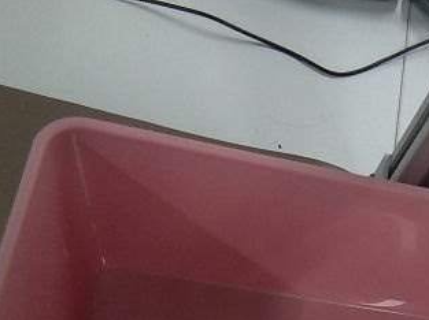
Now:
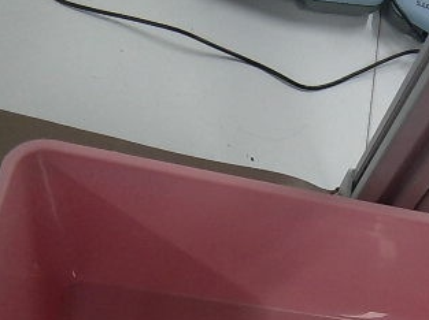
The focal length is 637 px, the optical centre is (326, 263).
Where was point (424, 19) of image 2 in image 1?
out of view
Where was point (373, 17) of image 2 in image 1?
[403, 1]
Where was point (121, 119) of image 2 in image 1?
[146, 105]
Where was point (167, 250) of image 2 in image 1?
[200, 236]
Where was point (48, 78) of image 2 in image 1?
[73, 63]
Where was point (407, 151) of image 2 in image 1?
out of view
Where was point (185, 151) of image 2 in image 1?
[212, 137]
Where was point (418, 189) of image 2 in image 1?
out of view
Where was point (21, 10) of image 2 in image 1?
out of view
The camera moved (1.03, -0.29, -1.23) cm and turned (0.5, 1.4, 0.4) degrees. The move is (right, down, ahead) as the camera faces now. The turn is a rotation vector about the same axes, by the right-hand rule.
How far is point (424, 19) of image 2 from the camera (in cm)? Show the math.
Match in image 1: out of view, so can't triangulate
Depth ≈ 57.5 cm
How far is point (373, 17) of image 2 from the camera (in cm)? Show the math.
Match in image 1: (403, 1)
Lens distortion: small
Without the rotation = (403, 1) rotated by (-0.5, -1.4, -0.4) degrees = (385, 8)
Shift in x = 385 − 373 = 12 px
Pixels from centre = 385 − 326 = 59 px
Depth = (focal length × move right − pixels from centre × move ahead) / shift = (637 × 1.03 − 59 × (-1.23)) / 12 = (656.11 − (-72.57)) / 12 = 728.68 / 12 = 60.7 cm
